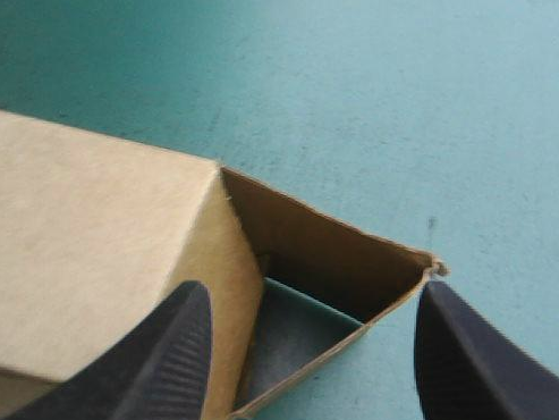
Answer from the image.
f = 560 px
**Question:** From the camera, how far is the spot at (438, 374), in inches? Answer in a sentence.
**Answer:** I'd say 4.1 inches.

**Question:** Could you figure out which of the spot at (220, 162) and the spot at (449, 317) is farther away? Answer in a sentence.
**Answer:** The spot at (220, 162) is more distant.

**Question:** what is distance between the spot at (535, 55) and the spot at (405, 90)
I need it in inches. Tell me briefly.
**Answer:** Close to 5.3 inches.

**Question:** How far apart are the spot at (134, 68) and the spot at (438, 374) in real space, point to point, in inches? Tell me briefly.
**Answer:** Around 17.2 inches.

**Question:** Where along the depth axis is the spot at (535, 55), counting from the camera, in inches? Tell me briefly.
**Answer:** 19.9 inches.

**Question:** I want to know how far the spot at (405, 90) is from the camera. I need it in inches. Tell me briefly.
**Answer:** About 19.1 inches from the camera.

